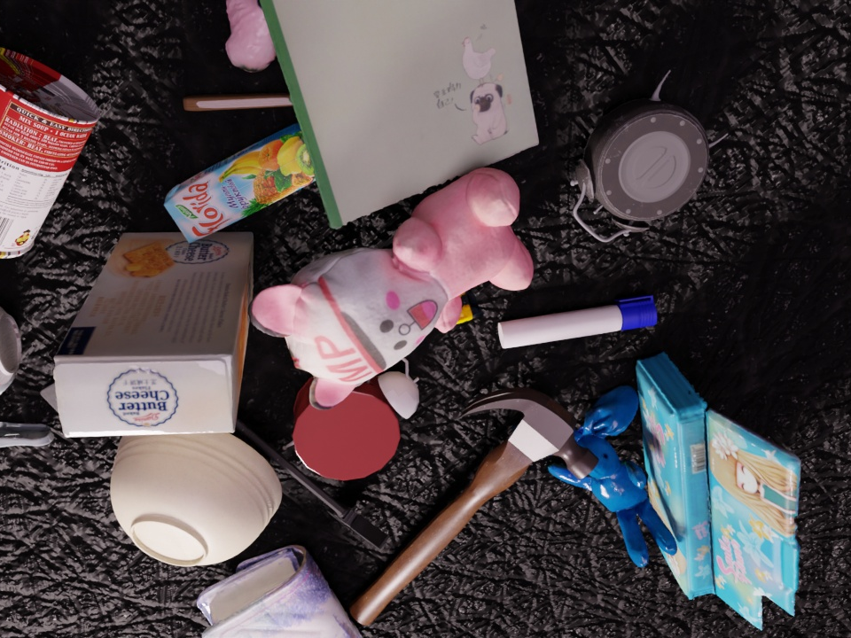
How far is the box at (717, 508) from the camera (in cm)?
71.4
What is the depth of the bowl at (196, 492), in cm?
69.6
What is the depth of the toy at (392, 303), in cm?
61.1
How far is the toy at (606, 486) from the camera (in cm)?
74.8
